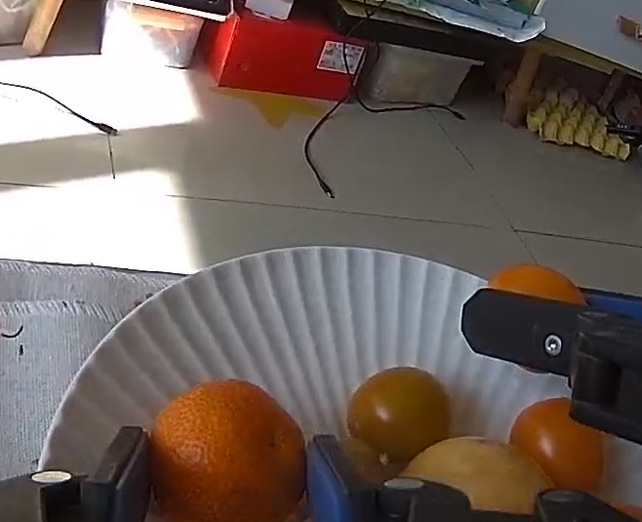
Q1. Say how far the surface at (95, 290) is from the surface at (372, 333).
A1. 3.6 inches

Q2. distance the surface at (247, 440) and the surface at (559, 237)
A2. 41.0 inches

Q3. I need the actual distance from the surface at (150, 222) to the surface at (323, 288), not the on-screen one.
A3. 23.0 inches

Q4. Which of the surface at (247, 440) or the surface at (392, 41) is the shorter distance from the camera?
A4. The surface at (247, 440)

Q5. From this vantage point, how far off is the surface at (95, 290)?
A5. 9.0 inches

